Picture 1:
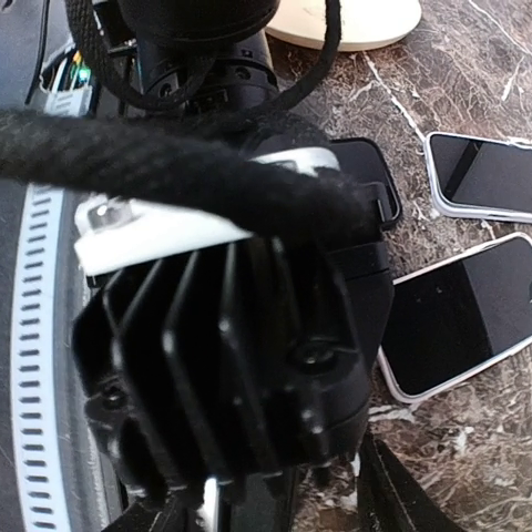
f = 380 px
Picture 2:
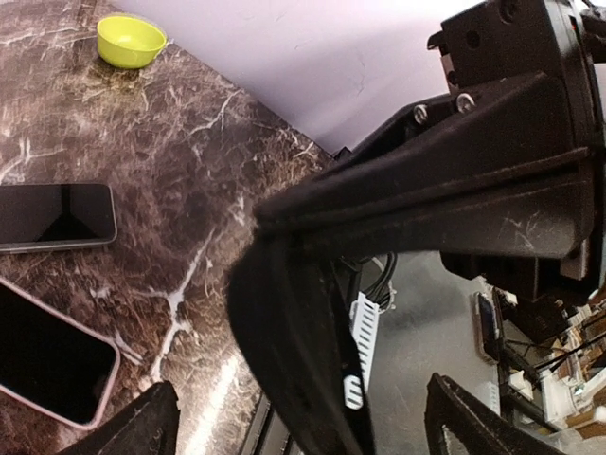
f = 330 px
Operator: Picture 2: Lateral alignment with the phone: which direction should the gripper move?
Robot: left
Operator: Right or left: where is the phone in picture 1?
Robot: right
